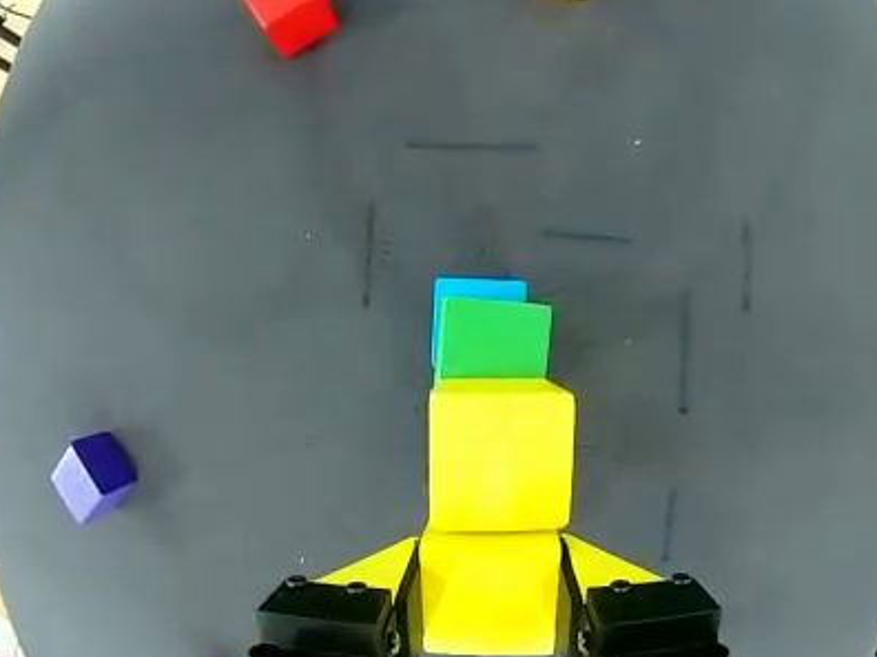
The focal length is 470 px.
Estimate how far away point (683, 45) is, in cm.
17.1
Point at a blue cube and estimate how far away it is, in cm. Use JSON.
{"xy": [499, 284], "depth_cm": 16.1}
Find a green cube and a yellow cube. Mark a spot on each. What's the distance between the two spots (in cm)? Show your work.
Green cube: at (488, 339), depth: about 11.9 cm
Yellow cube: at (499, 432), depth: about 8.6 cm
Offset across the image: about 2.0 cm
Depth offset = 11.9 - 8.6 = 3.3 cm
Total distance = sqrt(offset across the image^2 + depth offset^2) = sqrt(2.0^2 + 3.3^2) = 3.9 cm
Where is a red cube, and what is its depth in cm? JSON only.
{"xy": [286, 3], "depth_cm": 13.2}
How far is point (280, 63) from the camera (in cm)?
16.1
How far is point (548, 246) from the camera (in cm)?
17.6
